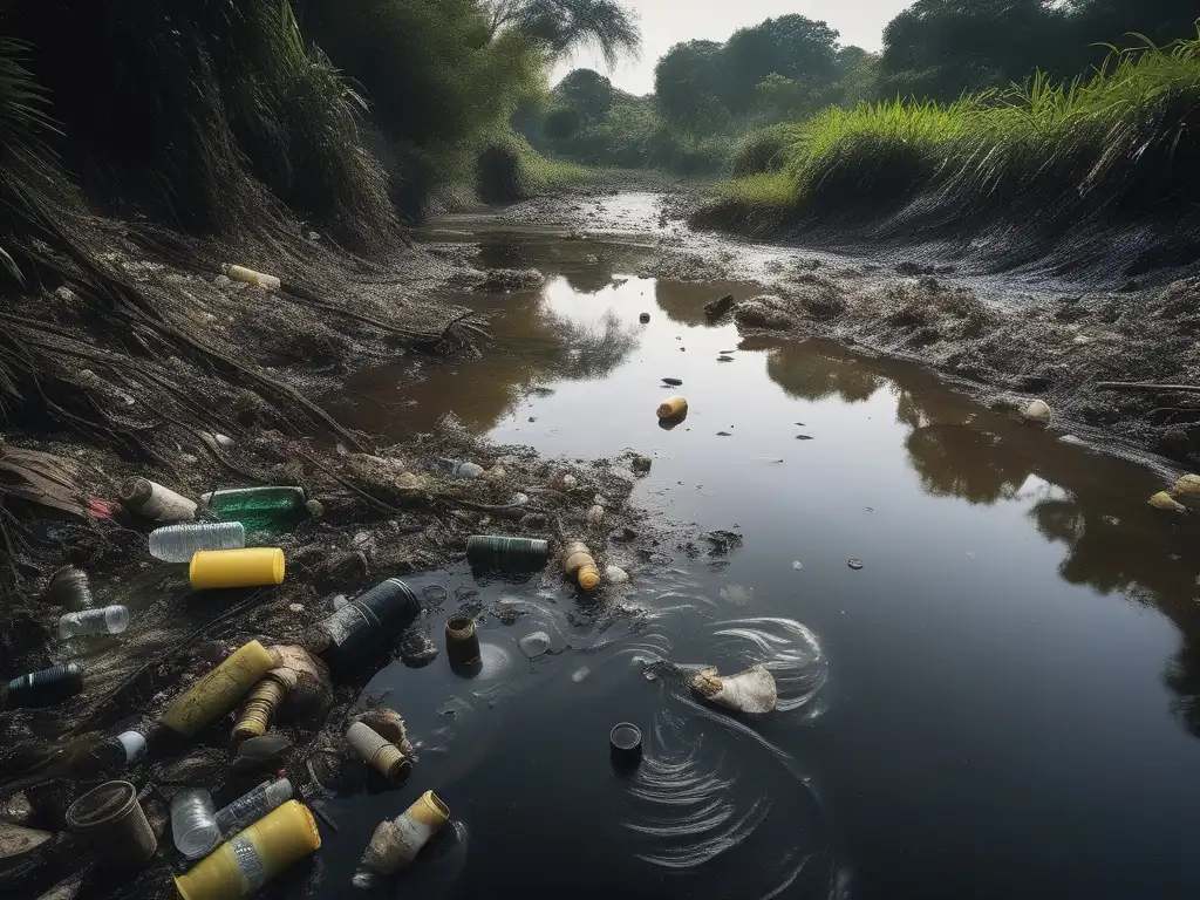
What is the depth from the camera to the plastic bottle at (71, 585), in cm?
229.9
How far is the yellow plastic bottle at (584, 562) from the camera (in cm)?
275.8
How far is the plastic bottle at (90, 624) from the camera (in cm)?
225.0
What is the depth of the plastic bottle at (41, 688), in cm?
198.0
